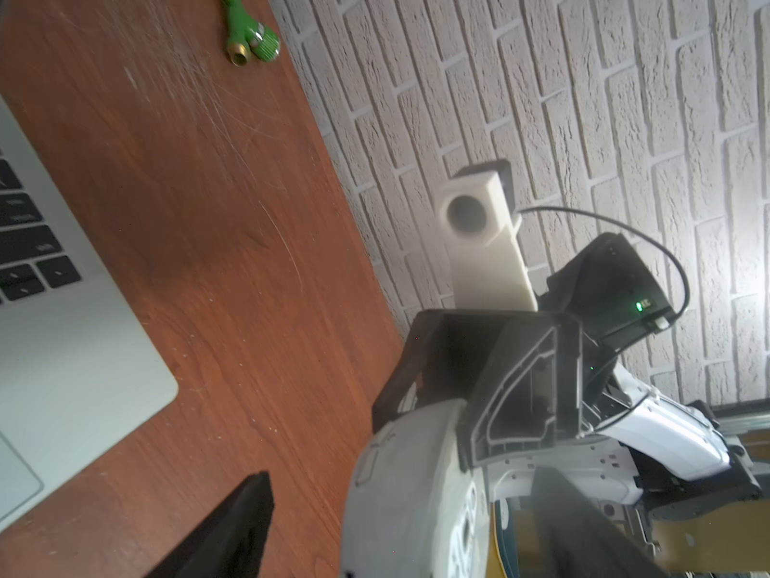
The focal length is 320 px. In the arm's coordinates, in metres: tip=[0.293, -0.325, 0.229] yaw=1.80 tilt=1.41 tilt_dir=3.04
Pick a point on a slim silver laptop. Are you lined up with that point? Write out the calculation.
Slim silver laptop: pixel (60, 376)
Going straight down, the gripper lands at: (33, 537)
Gap right in the picture ≈ -0.034 m (measured parallel to the ground, though from here the point appears right of the landing spot)
Gap up in the picture ≈ 0.070 m
Picture right, in the arm's axes = (cos(yaw), sin(yaw)) = (cos(1.80), sin(1.80)) = (-0.227, 0.974)
Picture up, in the arm's axes = (-sin(yaw), cos(yaw)) = (-0.974, -0.227)
Move = gap right × picture right + gap up × picture up = -0.034 × (-0.227, 0.974) + 0.070 × (-0.974, -0.227) = (-0.060, -0.049) m
Target = tip + move = (0.293, -0.325) + (-0.060, -0.049) = (0.233, -0.374) m
Length of the move = √((-0.060)² + (-0.049)²) = 0.077 m
Lined up (within 0.02 m)? 0.077 ≥ 0.02, so no
